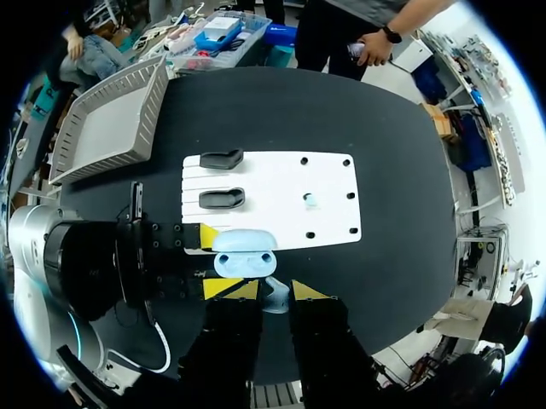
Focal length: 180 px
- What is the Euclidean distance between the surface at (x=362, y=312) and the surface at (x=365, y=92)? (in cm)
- 51.6 centimeters
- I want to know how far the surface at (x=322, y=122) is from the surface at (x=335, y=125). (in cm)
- 3.0 centimeters
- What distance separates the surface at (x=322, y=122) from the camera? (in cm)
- 31.2 centimeters
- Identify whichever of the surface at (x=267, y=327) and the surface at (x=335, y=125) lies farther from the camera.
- the surface at (x=335, y=125)
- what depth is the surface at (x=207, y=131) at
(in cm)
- 28.0 centimeters
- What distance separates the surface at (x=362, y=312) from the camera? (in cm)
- 29.8 centimeters
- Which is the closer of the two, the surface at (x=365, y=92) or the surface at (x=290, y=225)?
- the surface at (x=290, y=225)
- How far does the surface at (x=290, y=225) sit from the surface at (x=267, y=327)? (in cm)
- 18.6 centimeters
